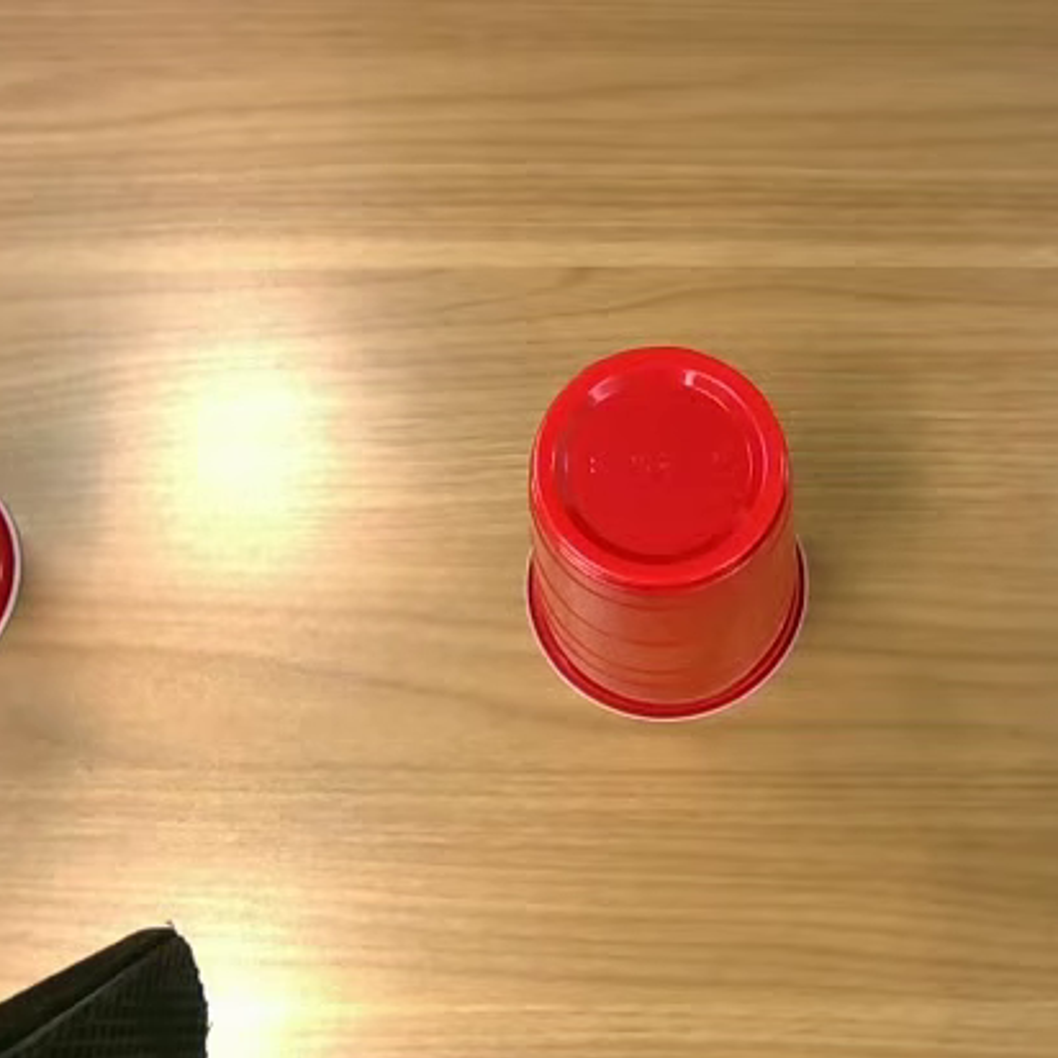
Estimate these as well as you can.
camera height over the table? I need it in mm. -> 340 mm
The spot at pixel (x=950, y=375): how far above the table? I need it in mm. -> 0 mm
